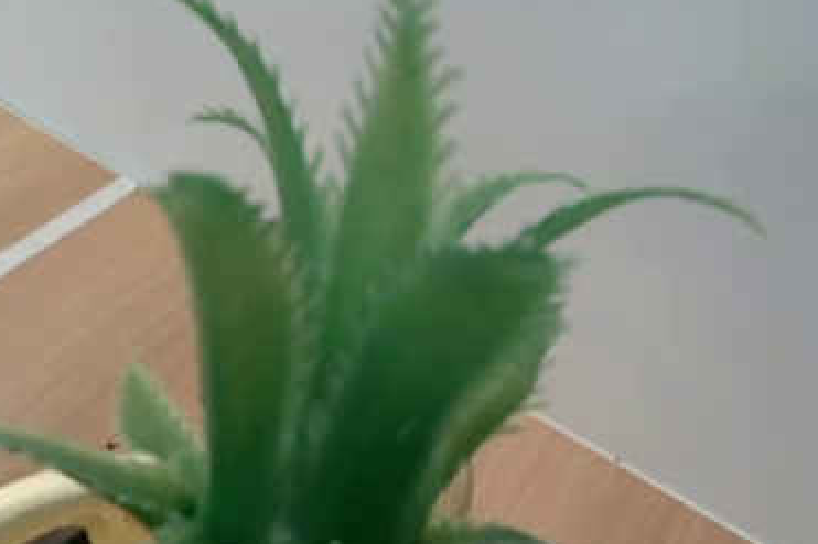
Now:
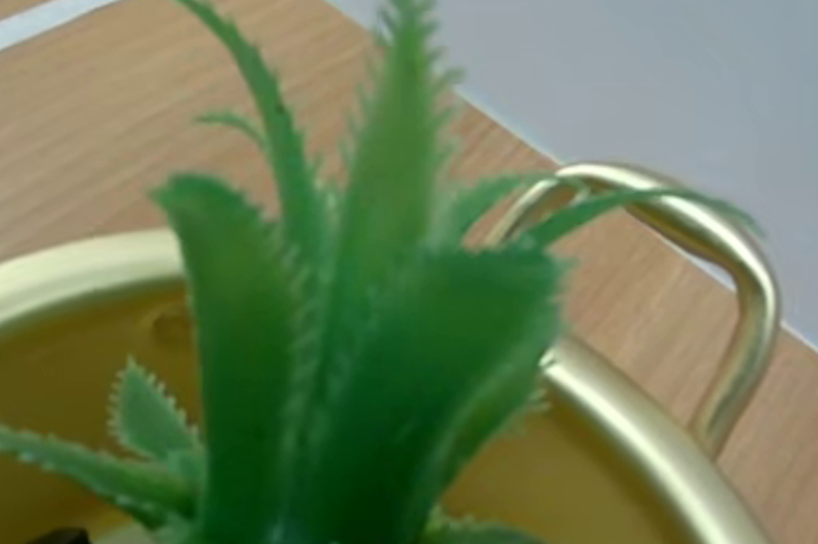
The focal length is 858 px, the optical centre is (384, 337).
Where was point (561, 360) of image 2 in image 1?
hidden
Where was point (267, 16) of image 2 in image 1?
[159, 245]
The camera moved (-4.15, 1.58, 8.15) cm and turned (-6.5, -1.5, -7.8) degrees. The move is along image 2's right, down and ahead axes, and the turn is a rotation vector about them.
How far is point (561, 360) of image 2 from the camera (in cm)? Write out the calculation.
Match in image 1: hidden, so can't triangulate
Estimated depth: about 14.3 cm
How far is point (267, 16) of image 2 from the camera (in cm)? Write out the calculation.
Match in image 1: (159, 245)
Lens distortion: small
With the camera's turn undone = (159, 245) rotated by (6.5, 1.5, 7.8) degrees = (200, 117)
Disparity in y = 117 - 16 = 101 px
Pixels from centre = 117 - 337 = -220 px
Depth = (focal length * move down - pixels from centre * move ahead) / disparity = (858 * 1.58 - (-220) * 8.15) / 101 = (1355.64 - (-1793)) / 101 = 3148.64 / 101 = 31.2 cm
